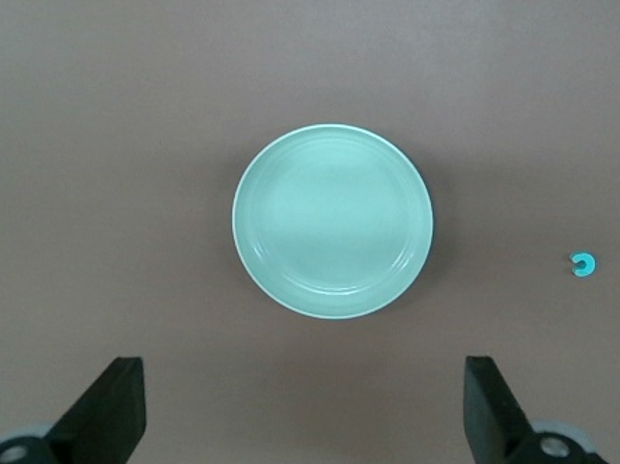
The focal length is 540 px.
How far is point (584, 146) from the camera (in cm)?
52.5
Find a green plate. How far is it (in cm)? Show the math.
Location: (330, 203)
Endpoints: (233, 221), (431, 221)
Size in pixels = 431 − 233 = 198 px
Physical size ≈ 19.6 cm
Depth = focal length × physical size ÷ size in pixels = 540 × 19.6 ÷ 198 = 53.5 cm
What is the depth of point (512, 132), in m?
0.529
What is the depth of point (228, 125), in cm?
55.1
